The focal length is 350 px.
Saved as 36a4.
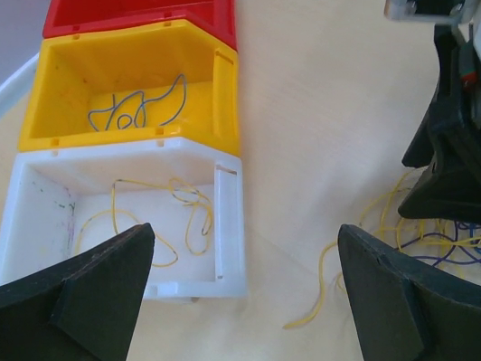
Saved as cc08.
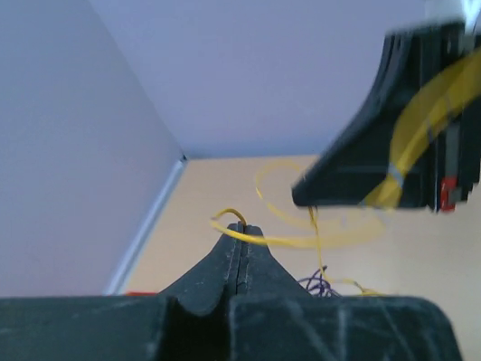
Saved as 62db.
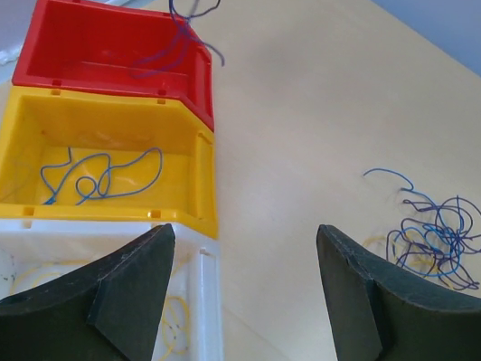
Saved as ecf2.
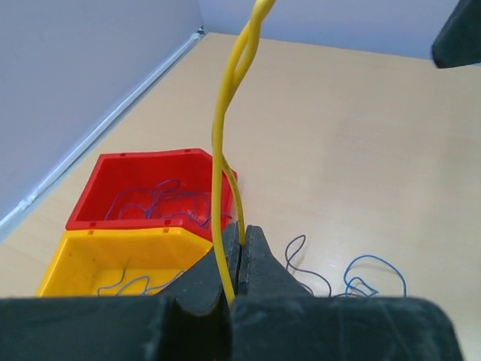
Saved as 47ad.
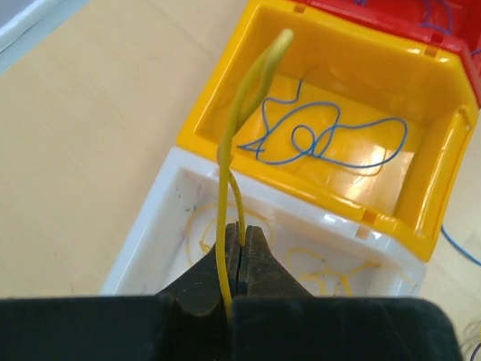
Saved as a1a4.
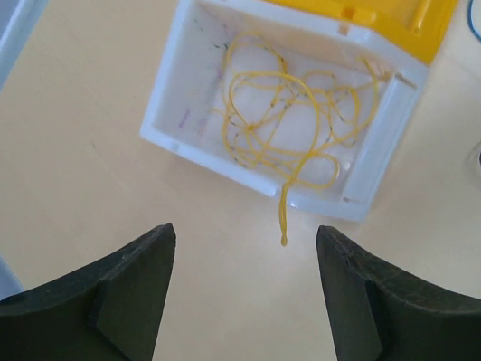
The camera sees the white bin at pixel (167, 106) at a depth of 0.28 meters.
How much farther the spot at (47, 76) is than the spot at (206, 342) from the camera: 0.07 meters.
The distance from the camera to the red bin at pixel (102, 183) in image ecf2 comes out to 0.46 meters.
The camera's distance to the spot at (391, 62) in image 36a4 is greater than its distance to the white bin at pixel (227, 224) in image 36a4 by 0.08 meters.
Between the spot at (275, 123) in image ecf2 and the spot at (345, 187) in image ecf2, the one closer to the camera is the spot at (345, 187) in image ecf2.
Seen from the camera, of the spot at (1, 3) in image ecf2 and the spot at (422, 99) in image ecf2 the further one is the spot at (422, 99) in image ecf2.
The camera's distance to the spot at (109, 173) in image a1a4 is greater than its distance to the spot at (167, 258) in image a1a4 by 0.26 meters.
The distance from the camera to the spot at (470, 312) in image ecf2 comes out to 0.35 meters.
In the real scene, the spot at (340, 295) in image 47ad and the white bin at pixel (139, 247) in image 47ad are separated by 0.15 meters, point to point.
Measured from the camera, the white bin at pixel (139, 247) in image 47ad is 0.21 meters away.
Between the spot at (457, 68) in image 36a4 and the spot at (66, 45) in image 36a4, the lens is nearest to the spot at (457, 68) in image 36a4.
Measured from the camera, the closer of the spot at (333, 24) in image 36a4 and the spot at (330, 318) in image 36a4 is the spot at (330, 318) in image 36a4.
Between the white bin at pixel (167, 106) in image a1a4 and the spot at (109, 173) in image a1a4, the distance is 0.15 meters.
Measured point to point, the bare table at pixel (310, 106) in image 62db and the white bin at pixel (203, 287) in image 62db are 0.30 meters apart.
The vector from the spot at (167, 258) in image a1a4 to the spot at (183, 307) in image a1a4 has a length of 0.25 meters.
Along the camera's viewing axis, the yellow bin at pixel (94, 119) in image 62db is 0.33 meters out.
